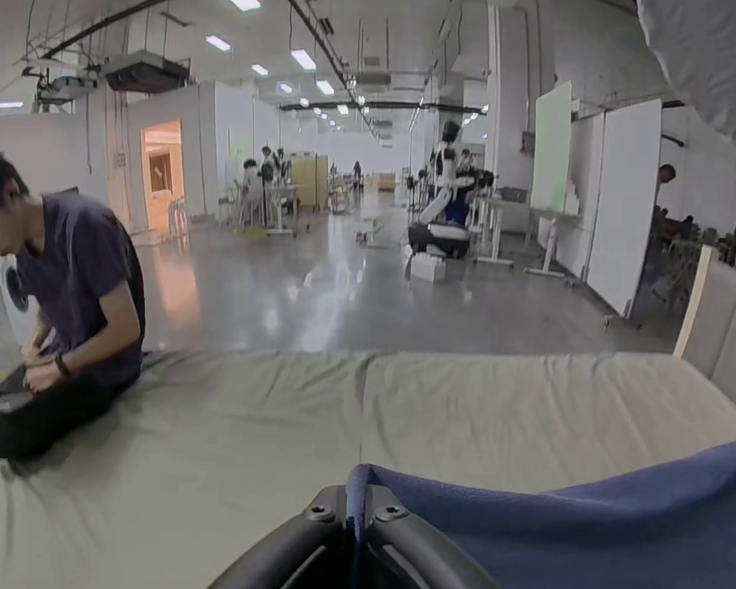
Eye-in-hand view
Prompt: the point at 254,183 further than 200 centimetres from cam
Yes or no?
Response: Yes

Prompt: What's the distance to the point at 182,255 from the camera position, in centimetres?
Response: ~430.2 centimetres

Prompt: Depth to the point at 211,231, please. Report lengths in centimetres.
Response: ~573.1 centimetres

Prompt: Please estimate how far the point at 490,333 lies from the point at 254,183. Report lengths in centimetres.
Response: ~486.5 centimetres

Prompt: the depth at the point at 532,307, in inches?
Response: ~101.7 inches

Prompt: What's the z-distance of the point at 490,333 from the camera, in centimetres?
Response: ~214.2 centimetres

